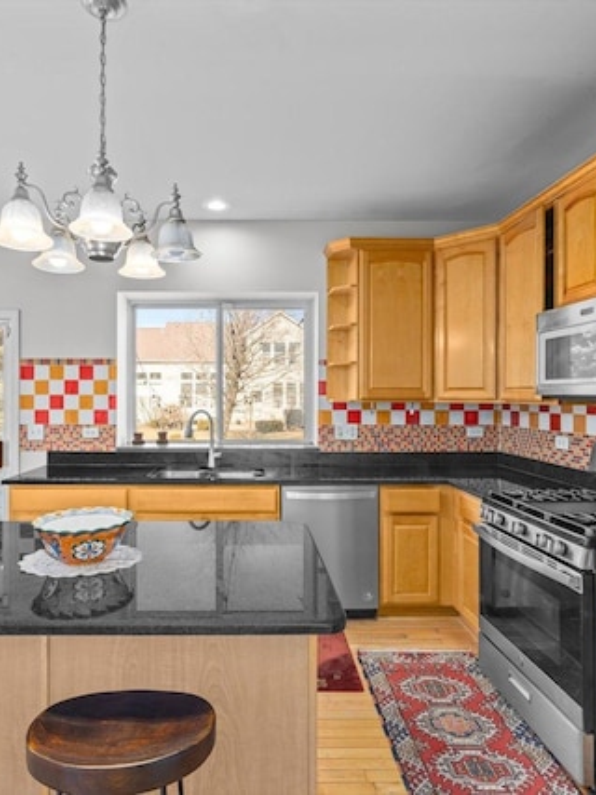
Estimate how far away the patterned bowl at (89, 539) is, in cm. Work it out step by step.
Endpoints: (32, 526), (133, 516)
Physical size ≈ 26.1 cm
Size in pixels = √((133 − 32)² + (526 − 516)²) = 101 px
Focal length ≈ 620 px
Depth = focal length × physical size ÷ size in pixels = 620 × 26.1 ÷ 101 = 160.2 cm
